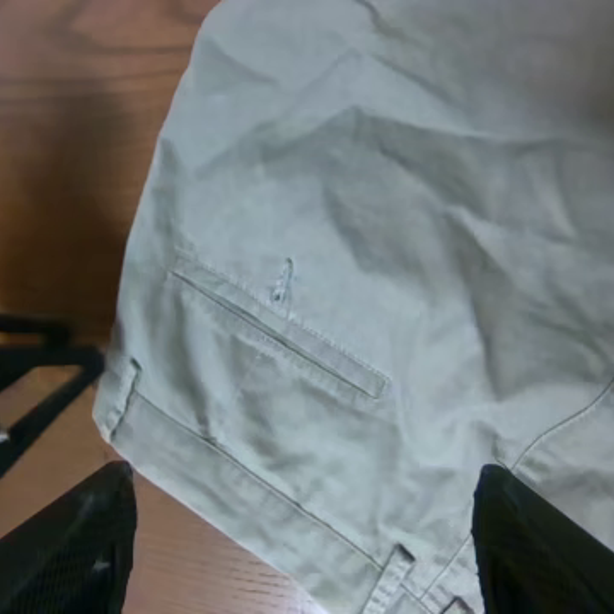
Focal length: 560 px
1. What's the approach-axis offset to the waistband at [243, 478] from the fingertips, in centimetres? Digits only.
16
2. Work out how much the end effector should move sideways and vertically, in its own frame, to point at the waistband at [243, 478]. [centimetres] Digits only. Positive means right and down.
-4, 14
